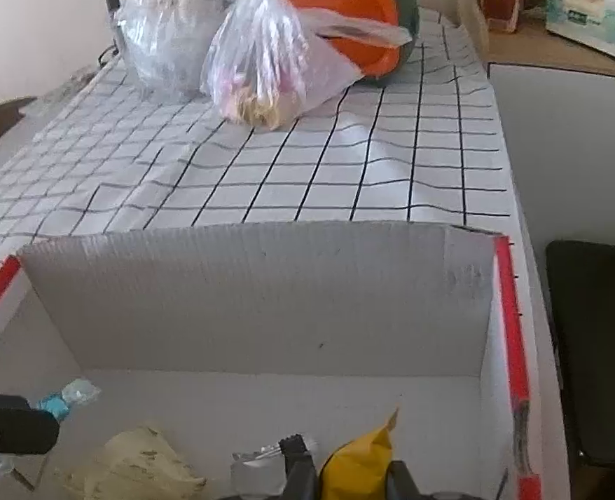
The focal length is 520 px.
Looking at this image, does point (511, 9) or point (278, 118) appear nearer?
point (278, 118)

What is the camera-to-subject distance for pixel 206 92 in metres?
0.68

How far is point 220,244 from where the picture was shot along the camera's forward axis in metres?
0.26

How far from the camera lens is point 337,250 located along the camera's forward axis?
254 millimetres

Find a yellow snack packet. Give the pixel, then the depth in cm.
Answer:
(354,492), 11.8 cm

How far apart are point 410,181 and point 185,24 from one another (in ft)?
1.34

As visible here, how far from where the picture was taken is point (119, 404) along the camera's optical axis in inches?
12.44

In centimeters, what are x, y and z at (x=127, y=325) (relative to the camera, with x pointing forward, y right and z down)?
(30.9, -11.2, 4.3)

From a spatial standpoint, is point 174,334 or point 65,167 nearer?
point 174,334

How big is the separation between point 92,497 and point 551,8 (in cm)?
88.4

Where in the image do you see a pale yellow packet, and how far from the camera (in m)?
[137, 471], 0.232 m

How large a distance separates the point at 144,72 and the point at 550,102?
0.59 meters

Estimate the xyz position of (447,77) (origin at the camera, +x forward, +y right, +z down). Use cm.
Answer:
(66.1, 18.1, -23.8)

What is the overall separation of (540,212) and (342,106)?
414 millimetres

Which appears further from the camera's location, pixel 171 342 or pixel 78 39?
pixel 78 39

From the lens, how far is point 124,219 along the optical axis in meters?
0.49

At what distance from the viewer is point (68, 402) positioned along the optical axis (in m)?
0.21

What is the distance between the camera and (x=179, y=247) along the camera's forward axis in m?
0.27

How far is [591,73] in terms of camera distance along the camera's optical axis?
651 mm
